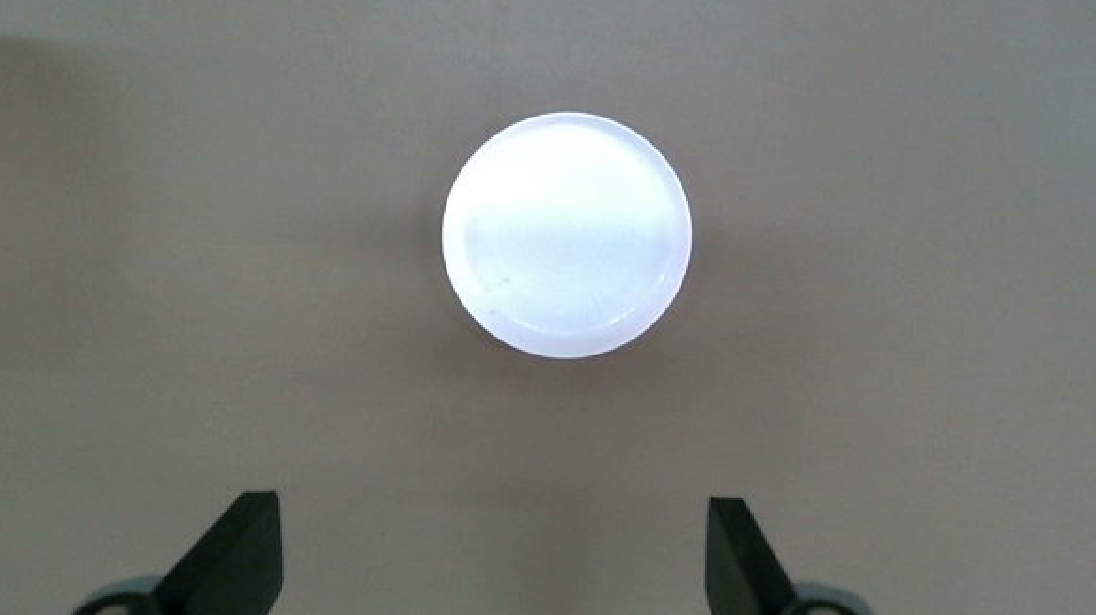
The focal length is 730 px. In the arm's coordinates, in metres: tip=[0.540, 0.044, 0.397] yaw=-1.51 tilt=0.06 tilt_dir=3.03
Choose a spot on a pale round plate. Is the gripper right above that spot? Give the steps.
Pale round plate: pixel (566, 217)
Spot straight below the gripper: (533, 238)
Gap right in the picture ≈ 0.026 m
Gap up in the picture ≈ 0.015 m
Picture right, in the arm's axes = (cos(yaw), sin(yaw)) = (cos(-1.51), sin(-1.51)) = (0.061, -0.998)
Picture up, in the arm's axes = (-sin(yaw), cos(yaw)) = (0.998, 0.061)
Move = gap right × picture right + gap up × picture up = 0.026 × (0.061, -0.998) + 0.015 × (0.998, 0.061) = (0.017, -0.025) m
Target = tip + move = (0.540, 0.044) + (0.017, -0.025) = (0.557, 0.019) m
Length of the move = √(0.017² + (-0.025)²) = 0.030 m
Lined up (within 0.02 m)? 0.030 ≥ 0.02, so no
